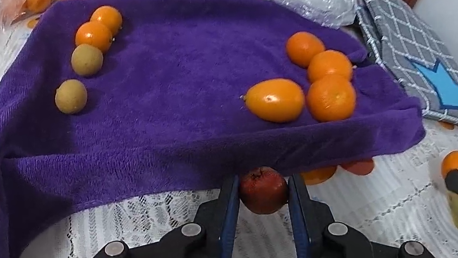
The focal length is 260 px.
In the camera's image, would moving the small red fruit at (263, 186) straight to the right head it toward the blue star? yes
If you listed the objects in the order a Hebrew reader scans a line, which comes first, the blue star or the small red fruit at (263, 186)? the blue star
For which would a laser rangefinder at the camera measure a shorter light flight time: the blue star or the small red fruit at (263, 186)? the small red fruit
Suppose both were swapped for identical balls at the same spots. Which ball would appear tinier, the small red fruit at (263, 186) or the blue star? the blue star
